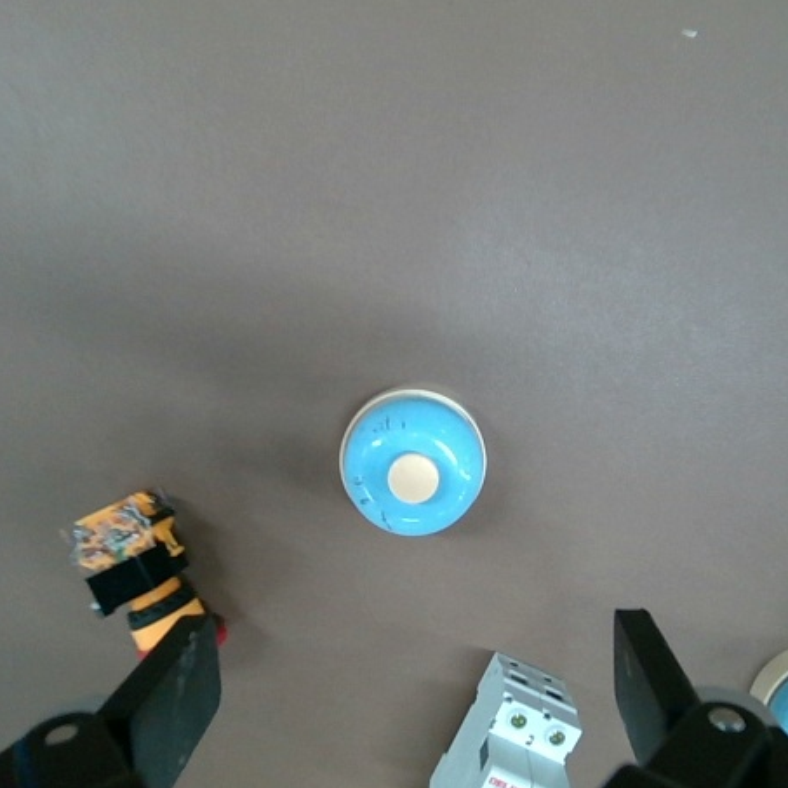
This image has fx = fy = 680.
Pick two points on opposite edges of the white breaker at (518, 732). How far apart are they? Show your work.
True size: about 5.1 cm
Edge pixels: (463, 722), (576, 743)
Size in pixels = sqrt((576 - 463)^2 + (743 - 722)^2) = 115 px
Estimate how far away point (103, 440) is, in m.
0.30
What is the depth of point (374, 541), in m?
0.31
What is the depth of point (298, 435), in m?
0.30
